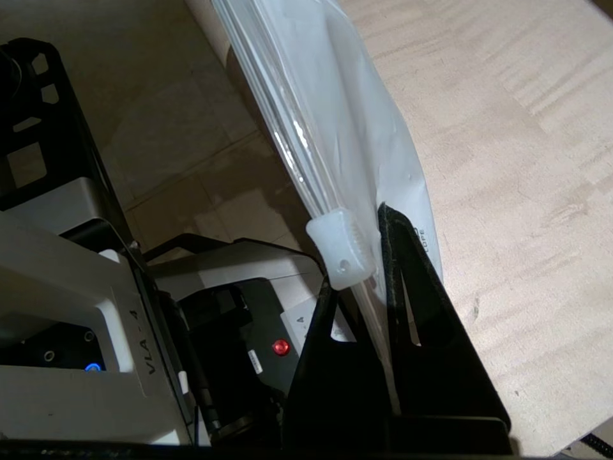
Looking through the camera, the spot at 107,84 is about 137.8 cm away.
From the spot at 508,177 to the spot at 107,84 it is 145.4 cm.
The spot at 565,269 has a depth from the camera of 19.3 cm.
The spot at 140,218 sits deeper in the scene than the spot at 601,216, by 98.5 cm.
